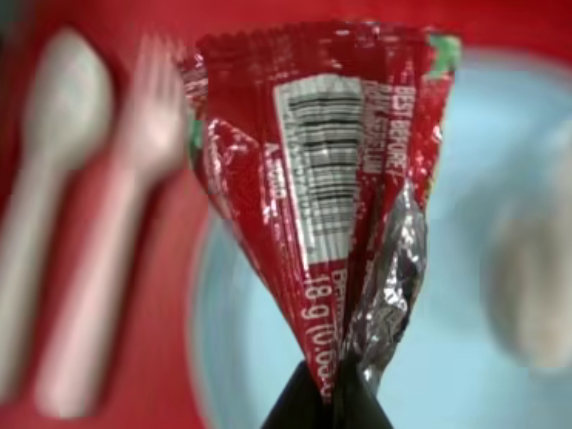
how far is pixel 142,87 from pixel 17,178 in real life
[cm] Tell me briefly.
Best guess: 6.8 centimetres.
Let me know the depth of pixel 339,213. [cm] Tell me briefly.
It's roughly 8.0 centimetres from the lens.
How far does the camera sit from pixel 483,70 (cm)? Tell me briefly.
It's about 17.9 centimetres away.
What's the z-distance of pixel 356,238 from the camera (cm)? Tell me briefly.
I'd estimate 8.0 centimetres.
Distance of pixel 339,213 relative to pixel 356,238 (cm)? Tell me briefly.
~0.5 centimetres
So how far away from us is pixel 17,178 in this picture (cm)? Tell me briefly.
Pixel 17,178 sits about 23.0 centimetres away.
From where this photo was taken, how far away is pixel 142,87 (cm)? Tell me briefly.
It's roughly 22.4 centimetres from the lens.
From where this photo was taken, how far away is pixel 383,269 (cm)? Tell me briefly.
About 8.1 centimetres.
